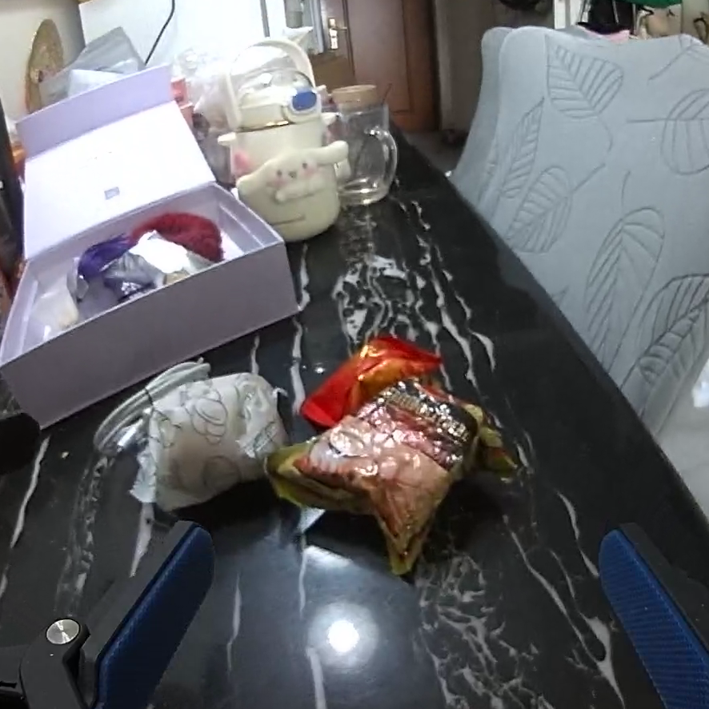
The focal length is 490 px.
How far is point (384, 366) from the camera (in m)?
0.24
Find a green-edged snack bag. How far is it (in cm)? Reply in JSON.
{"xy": [402, 468], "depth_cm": 18.8}
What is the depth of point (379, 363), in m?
0.25
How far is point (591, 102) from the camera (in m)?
0.43
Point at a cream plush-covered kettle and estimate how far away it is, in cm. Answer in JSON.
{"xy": [285, 174], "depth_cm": 37.9}
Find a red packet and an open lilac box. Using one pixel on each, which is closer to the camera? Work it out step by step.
Red packet: pixel (374, 368), depth ≈ 24.4 cm
Open lilac box: pixel (162, 349), depth ≈ 30.6 cm
Depths: 24.4 < 30.6
Answer: red packet
